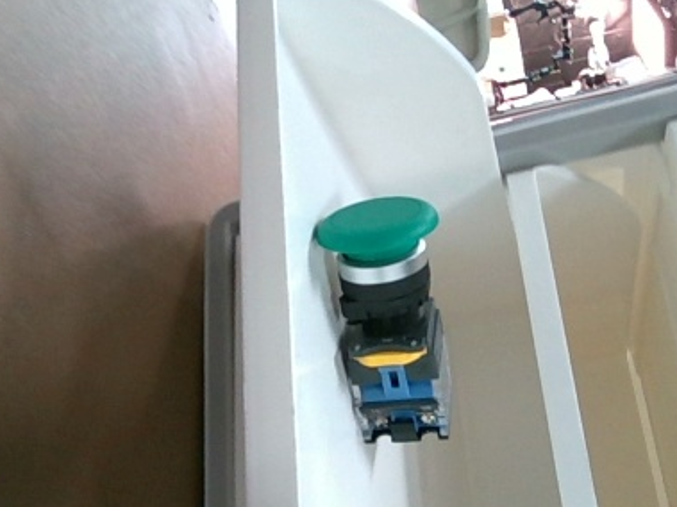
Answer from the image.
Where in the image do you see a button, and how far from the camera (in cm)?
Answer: <388, 311>, 23 centimetres
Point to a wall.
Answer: <284, 238>
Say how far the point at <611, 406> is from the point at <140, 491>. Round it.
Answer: 43 centimetres
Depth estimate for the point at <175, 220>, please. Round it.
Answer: 32 centimetres
